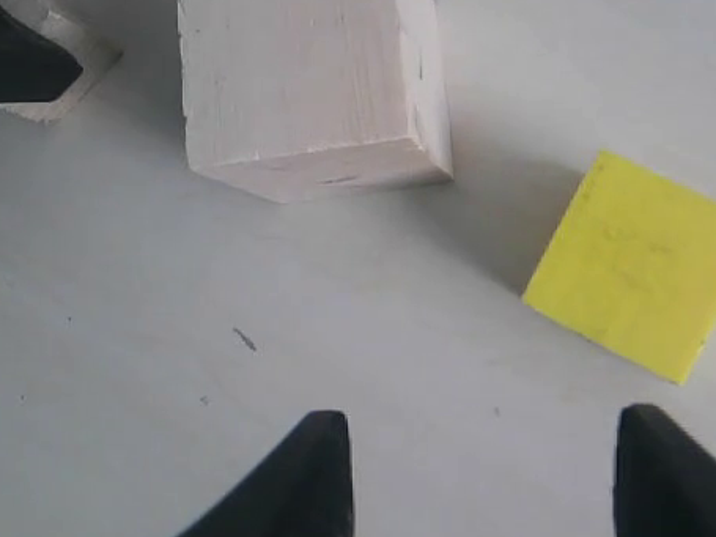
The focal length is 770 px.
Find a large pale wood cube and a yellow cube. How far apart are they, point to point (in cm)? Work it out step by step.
Large pale wood cube: pixel (313, 87), depth ≈ 26.3 cm
Yellow cube: pixel (639, 271), depth ≈ 25.9 cm
Difference in the image plane ≈ 12.6 cm
Depth difference = 26.3 - 25.9 = 0.4 cm
Straight-line distance = √(difference in the image plane² + depth difference²) = √(12.6² + 0.4²) = 12.6 cm
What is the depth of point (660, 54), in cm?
32.4
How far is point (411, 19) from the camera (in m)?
0.282
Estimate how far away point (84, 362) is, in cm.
36.0
